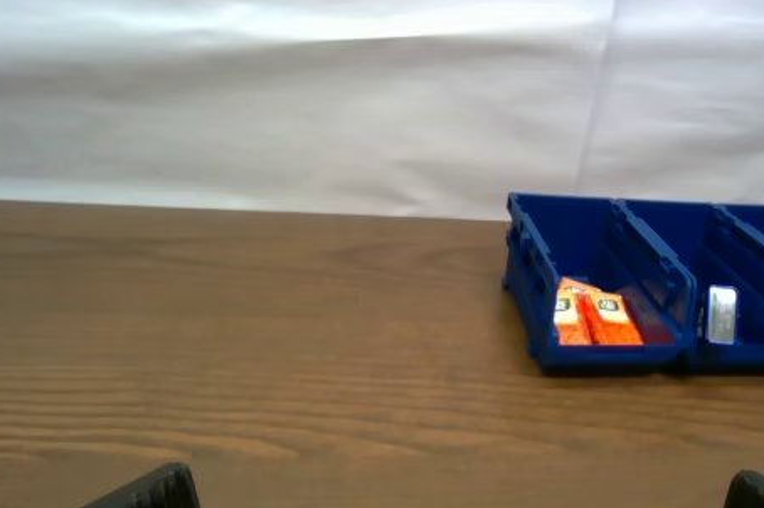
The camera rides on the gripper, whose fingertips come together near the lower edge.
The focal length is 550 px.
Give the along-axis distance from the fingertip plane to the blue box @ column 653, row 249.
Approximately 12.4 in.
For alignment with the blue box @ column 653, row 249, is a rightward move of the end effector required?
Yep.
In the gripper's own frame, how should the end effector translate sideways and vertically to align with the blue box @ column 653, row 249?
Right 5.1 in / down 2.8 in.
